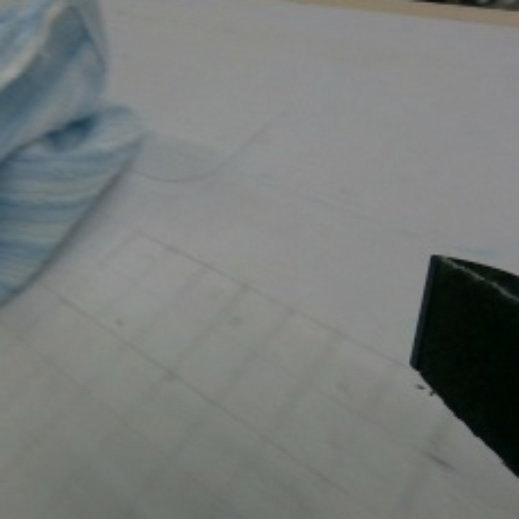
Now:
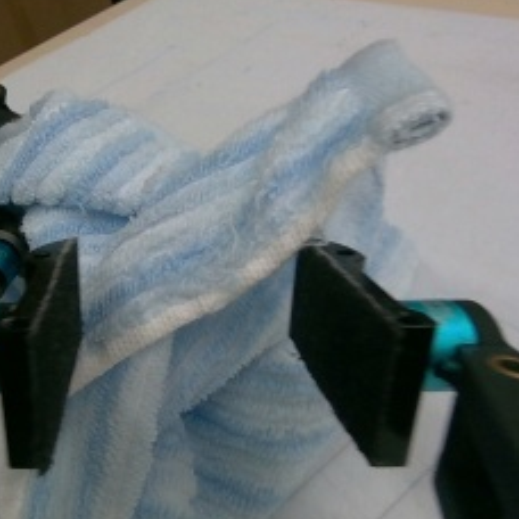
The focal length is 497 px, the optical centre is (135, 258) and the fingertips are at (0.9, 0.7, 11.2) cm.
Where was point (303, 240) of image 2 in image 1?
[34, 54]
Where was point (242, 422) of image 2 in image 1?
[13, 197]
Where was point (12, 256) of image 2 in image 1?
out of view
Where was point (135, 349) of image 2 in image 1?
out of view
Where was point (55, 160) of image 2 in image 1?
out of view
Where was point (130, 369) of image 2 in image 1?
out of view
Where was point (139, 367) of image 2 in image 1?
out of view
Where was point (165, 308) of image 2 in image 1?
out of view
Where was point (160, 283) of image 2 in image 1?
out of view
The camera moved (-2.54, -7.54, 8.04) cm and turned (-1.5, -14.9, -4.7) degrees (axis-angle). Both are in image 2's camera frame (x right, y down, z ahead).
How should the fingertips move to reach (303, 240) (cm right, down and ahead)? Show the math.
Match in image 1: (34, 54)
Lens distortion: small
With the camera's turn undone = (34, 54) rotated by (1.5, 14.9, 4.7) degrees = (182, 39)
Disparity in y = 39 - 240 = -201 px
Pixels from centre = 39 - 258 = -219 px
Depth = (focal length * move down - pixels from centre * move ahead) / disparity = (497 * (-7.54) - (-219) * 8.04) / (-201) = (-3747.38 - (-1760.76)) / (-201) = -1986.62 / (-201) = 9.9 cm
Right of the camera = (x - centre x) * depth / focal length = (303 - 135) * 9.9 / 497 = 3.3 cm
Down from the camera = (y - centre y) * depth / focal length = (240 - 258) * 9.9 / 497 = -0.4 cm
Offset = (right, down, depth) - fingertips = (3.3, -0.4, 9.9) - (0.9, 0.7, 11.2) = (2.4, -1.1, -1.3) cm
Between the fingers? maybe
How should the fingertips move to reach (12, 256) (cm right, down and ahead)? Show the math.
Match in image 1: out of view, so can't triangulate
Depth ≈ 15.3 cm
Right of the camera = (x - centre x) * depth / focal length = (12 - 135) * 15.3 / 497 = -3.8 cm
Down from the camera = (y - centre y) * depth / focal length = (256 - 258) * 15.3 / 497 = -0.1 cm
Offset = (right, down, depth) - fingertips = (-3.8, -0.1, 15.3) - (0.9, 0.7, 11.2) = (-4.7, -0.8, 4.1) cm
Between the fingers? no
